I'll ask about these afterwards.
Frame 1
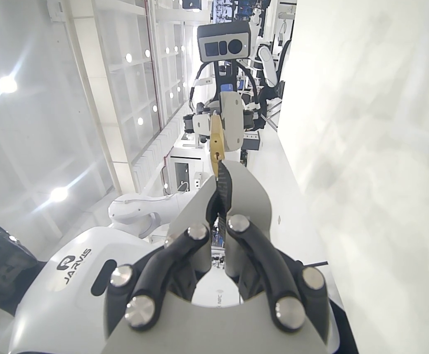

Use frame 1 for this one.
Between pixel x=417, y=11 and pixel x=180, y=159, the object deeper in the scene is pixel x=180, y=159.
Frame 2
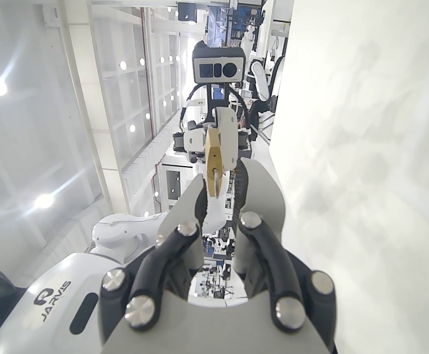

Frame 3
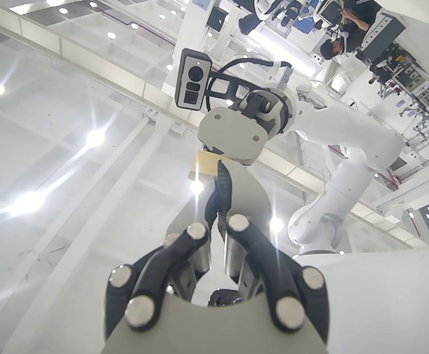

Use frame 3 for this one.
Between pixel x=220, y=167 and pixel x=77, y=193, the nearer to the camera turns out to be pixel x=220, y=167.
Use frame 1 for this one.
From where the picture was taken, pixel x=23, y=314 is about 33 cm away.
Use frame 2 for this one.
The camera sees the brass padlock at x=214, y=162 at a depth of 15 cm.
